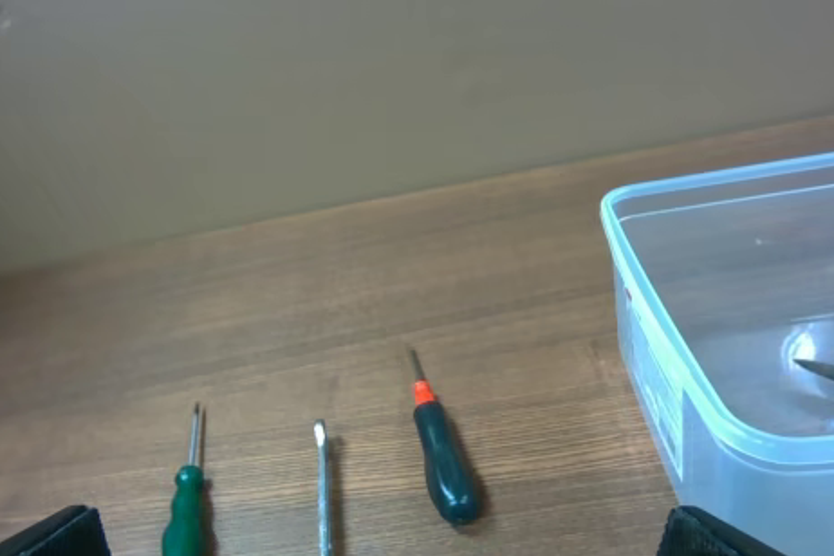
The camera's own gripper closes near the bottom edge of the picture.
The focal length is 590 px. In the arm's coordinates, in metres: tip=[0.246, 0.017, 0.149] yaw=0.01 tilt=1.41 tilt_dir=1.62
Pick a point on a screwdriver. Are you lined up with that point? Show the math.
Screwdriver: at (452, 488)
Where the gripper would land, going straight down: below the image
Gap right in the image: about 0.001 m
Gap up in the image: about 0.122 m
Image right, in the arm's axes = (cos(yaw), sin(yaw)) = (cos(0.01), sin(0.01)) = (1.000, 0.010)
Image up, in the arm's axes = (-sin(yaw), cos(yaw)) = (-0.010, 1.000)
Move = gap right * image right + gap up * image up = 0.001 * (1.000, 0.010) + 0.122 * (-0.010, 1.000) = (0.000, 0.122) m
Goal = tip + move = (0.246, 0.017) + (0.000, 0.122) = (0.246, 0.139) m
Length of the move = sqrt(0.000^2 + 0.122^2) = 0.122 m
Lined up (within 0.02 m)? 0.122 >= 0.02, so no
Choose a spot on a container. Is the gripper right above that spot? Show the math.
Container: at (789, 260)
Where the gripper would land, going straight down: below the image
Gap right in the image: about 0.197 m
Gap up in the image: about 0.220 m
Image right, in the arm's axes = (cos(yaw), sin(yaw)) = (cos(0.01), sin(0.01)) = (1.000, 0.010)
Image up, in the arm's axes = (-sin(yaw), cos(yaw)) = (-0.010, 1.000)
Move = gap right * image right + gap up * image up = 0.197 * (1.000, 0.010) + 0.220 * (-0.010, 1.000) = (0.195, 0.222) m
Goal = tip + move = (0.246, 0.017) + (0.195, 0.222) = (0.441, 0.239) m
Length of the move = sqrt(0.195^2 + 0.222^2) = 0.295 m
Lined up (within 0.02 m)? 0.295 >= 0.02, so no
